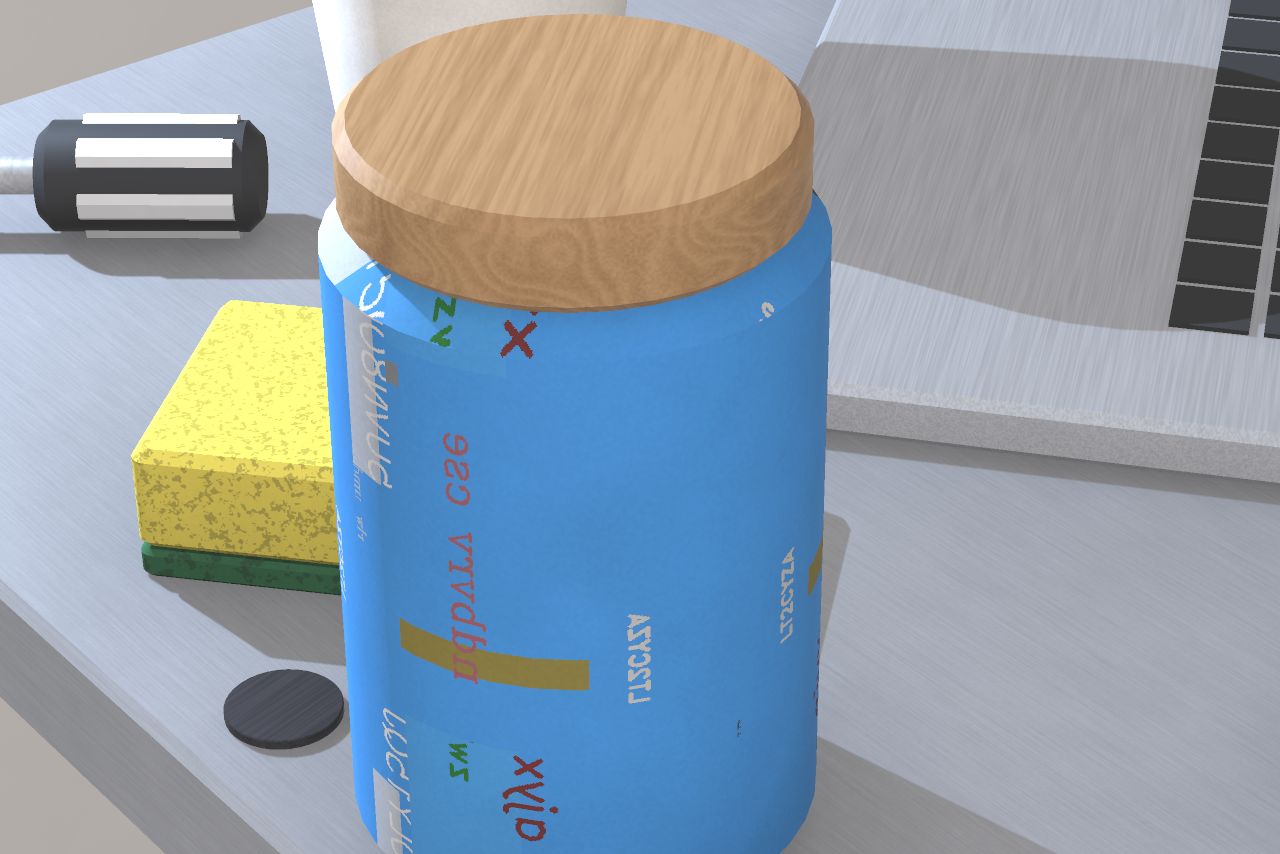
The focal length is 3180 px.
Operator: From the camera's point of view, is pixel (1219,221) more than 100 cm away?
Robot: Nope
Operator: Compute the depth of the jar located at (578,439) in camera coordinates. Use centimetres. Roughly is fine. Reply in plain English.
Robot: Close to 45 cm.
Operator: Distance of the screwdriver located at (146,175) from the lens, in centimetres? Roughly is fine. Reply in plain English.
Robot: It's 68 cm away.
